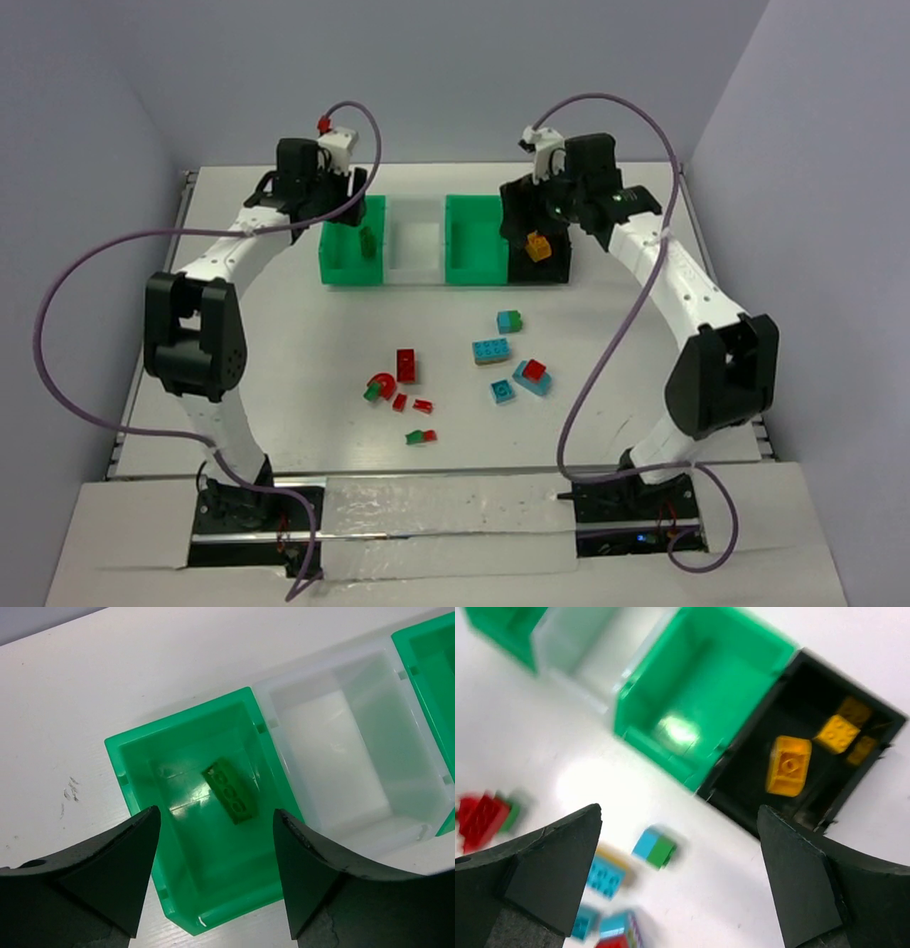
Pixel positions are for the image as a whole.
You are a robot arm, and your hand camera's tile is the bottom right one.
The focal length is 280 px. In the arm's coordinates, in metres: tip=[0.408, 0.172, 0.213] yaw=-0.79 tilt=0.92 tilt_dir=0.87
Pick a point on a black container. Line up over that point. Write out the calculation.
Black container: pixel (810, 685)
Going straight down, the gripper lands at: (702, 798)
Gap right in the image ≈ 0.116 m
Gap up in the image ≈ 0.120 m
Image right, in the arm's axes = (cos(yaw), sin(yaw)) = (cos(-0.79), sin(-0.79)) = (0.704, -0.710)
Image up, in the arm's axes = (-sin(yaw), cos(yaw)) = (0.710, 0.704)
Move = gap right · image right + gap up · image up = 0.116 · (0.704, -0.710) + 0.120 · (0.710, 0.704) = (0.167, 0.002) m
Target = tip + move = (0.408, 0.172) + (0.167, 0.002) = (0.575, 0.174) m
Length of the move = √(0.167² + 0.002²) = 0.167 m
Lined up already (within 0.02 m)? 0.167 ≥ 0.02, so no
